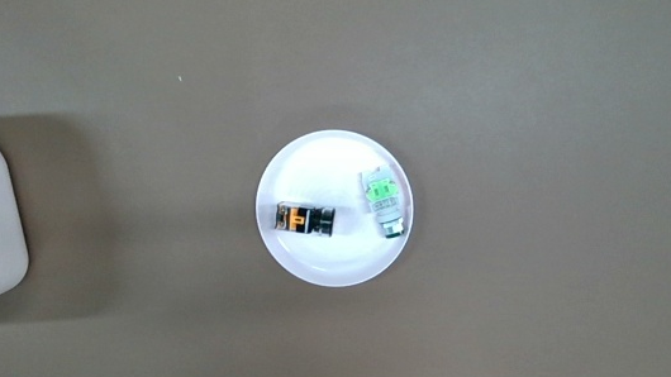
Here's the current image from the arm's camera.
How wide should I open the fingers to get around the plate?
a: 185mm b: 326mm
a
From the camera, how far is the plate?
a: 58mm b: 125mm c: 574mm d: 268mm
c
